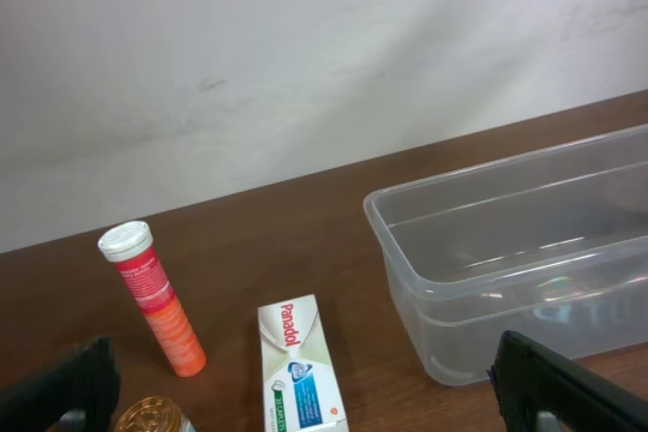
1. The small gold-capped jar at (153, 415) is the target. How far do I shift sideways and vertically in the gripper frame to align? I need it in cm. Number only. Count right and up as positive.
-9.3, -13.6
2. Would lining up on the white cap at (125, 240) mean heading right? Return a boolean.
False
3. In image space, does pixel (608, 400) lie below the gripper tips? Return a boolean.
True
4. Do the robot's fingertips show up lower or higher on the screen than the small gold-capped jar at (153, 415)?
Higher
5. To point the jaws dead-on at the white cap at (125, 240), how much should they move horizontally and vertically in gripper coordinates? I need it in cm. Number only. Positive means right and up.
-11.9, -5.3
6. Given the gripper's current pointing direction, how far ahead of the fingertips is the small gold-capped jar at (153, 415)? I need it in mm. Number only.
84
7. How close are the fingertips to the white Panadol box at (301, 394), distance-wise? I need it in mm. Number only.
180
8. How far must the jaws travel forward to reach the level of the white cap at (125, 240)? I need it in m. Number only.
0.149
